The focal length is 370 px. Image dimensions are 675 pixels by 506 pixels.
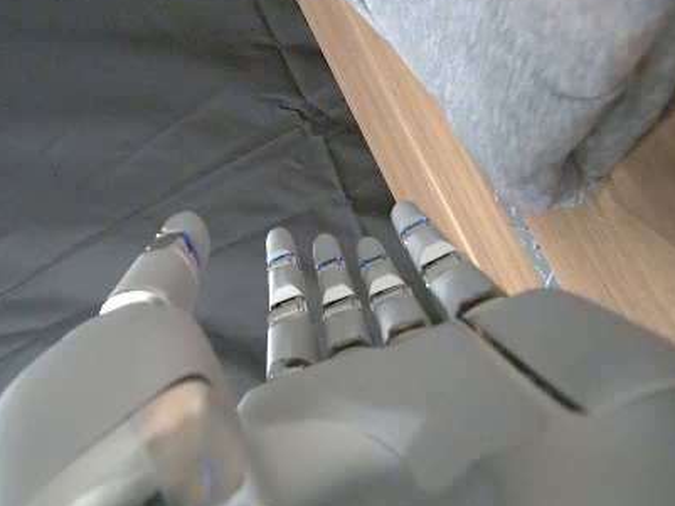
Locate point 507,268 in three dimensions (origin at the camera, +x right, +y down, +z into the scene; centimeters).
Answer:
(11.4, 1.0, 27.9)

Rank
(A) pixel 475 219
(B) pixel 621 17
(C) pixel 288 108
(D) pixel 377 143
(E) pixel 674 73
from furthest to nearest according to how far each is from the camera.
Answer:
(C) pixel 288 108, (D) pixel 377 143, (A) pixel 475 219, (E) pixel 674 73, (B) pixel 621 17

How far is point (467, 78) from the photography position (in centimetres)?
14.1

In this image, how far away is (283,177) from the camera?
21.40 inches

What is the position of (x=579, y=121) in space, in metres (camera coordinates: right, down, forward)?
(0.060, -0.031, 0.106)

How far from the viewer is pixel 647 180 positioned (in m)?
0.140

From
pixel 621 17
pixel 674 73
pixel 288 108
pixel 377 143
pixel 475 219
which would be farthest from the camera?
pixel 288 108

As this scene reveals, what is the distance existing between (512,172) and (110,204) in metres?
0.609

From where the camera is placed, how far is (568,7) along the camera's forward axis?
0.084 meters

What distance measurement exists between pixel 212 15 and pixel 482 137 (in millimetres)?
563

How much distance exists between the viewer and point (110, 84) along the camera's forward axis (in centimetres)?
56.6

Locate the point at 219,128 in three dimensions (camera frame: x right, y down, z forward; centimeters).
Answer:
(-18.2, -17.4, 55.1)

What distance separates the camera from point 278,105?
1.787ft

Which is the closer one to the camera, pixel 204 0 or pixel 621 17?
pixel 621 17

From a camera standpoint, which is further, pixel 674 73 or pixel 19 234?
pixel 19 234

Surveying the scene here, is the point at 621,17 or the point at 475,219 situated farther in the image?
the point at 475,219

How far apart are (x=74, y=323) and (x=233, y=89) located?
0.437 meters

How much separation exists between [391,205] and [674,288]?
0.391 m

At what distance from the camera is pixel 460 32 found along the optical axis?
140 mm

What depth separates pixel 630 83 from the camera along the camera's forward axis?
9.8cm

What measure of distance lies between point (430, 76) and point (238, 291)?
0.446 m

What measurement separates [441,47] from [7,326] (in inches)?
30.36

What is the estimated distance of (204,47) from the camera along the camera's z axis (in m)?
0.555
